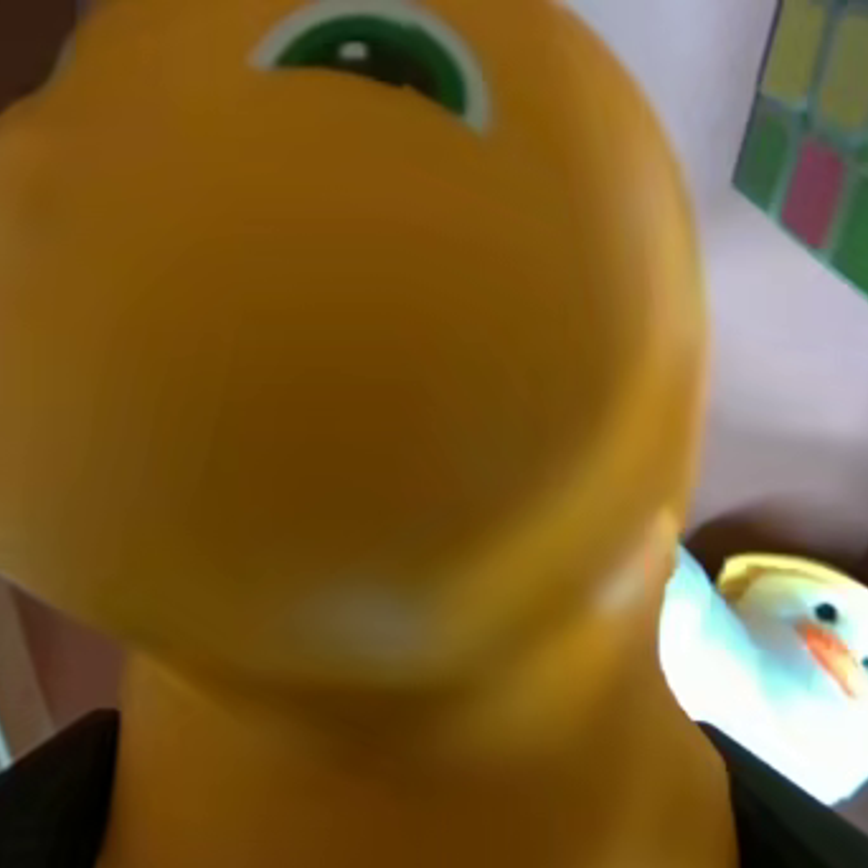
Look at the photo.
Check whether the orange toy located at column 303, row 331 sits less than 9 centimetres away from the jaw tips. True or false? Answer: true
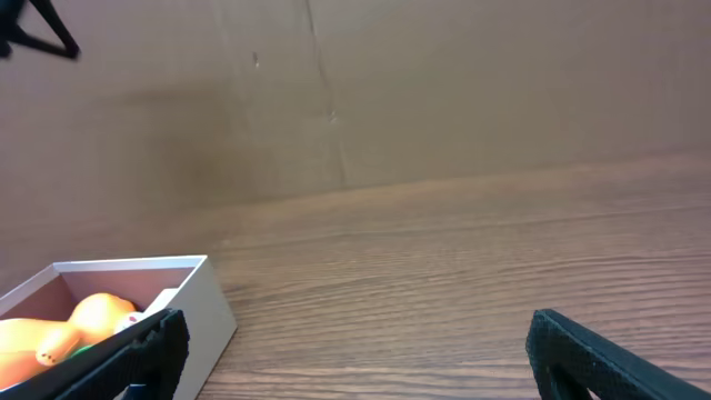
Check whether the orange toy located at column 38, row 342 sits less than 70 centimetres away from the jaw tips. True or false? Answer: true
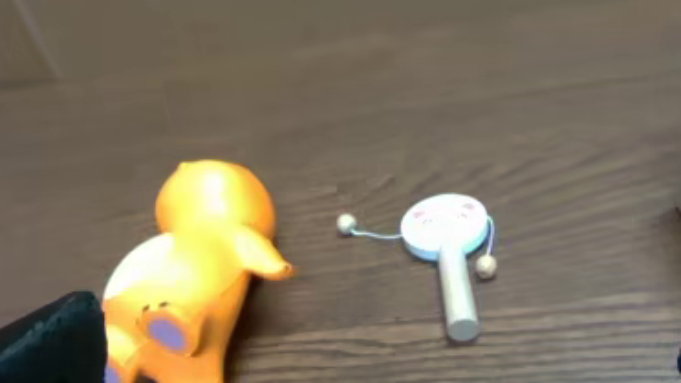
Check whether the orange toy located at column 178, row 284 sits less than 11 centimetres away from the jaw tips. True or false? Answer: false
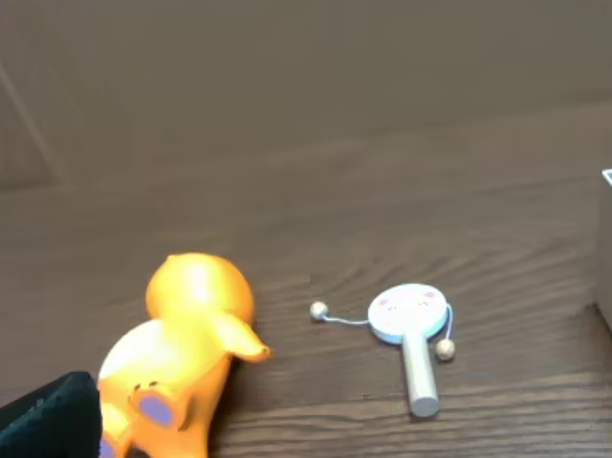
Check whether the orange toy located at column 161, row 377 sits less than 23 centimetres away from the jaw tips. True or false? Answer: true
